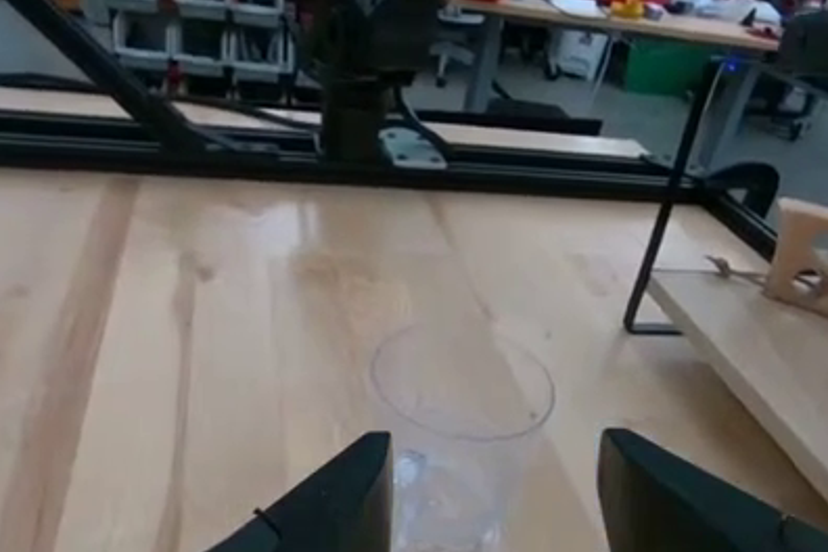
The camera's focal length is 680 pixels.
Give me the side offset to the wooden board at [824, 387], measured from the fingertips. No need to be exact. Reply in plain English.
About 205 mm right.
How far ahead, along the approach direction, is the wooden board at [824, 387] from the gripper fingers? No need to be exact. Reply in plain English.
Approx. 239 mm.
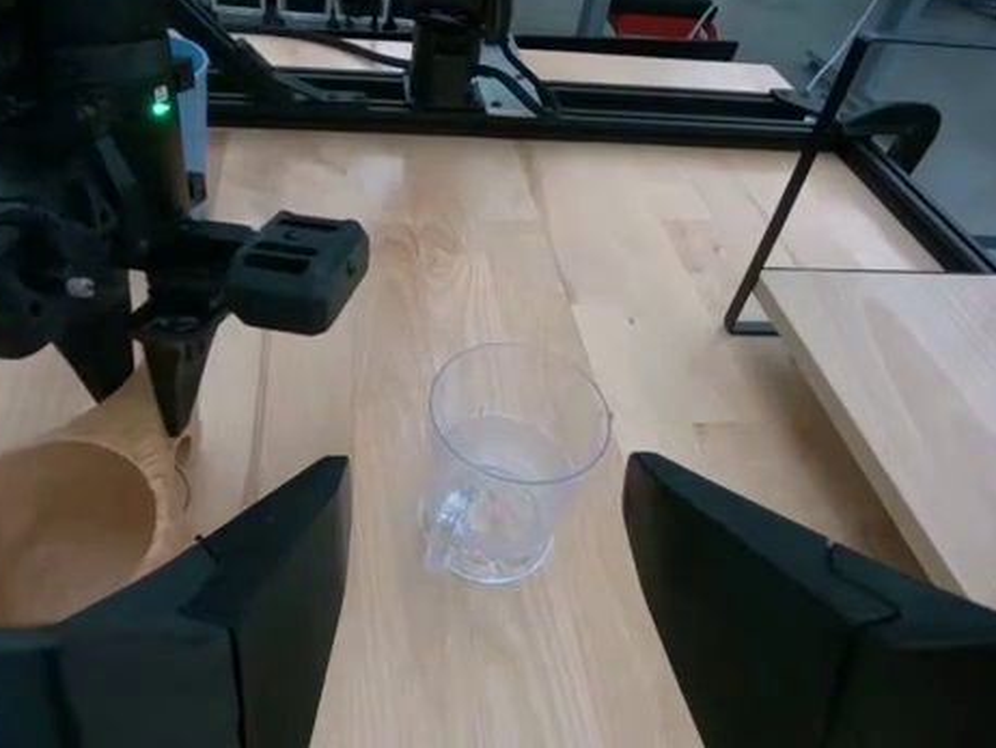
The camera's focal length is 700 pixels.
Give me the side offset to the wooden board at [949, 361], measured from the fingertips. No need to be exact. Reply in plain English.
About 276 mm right.
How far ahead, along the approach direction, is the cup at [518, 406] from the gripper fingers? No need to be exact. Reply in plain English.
Approx. 185 mm.
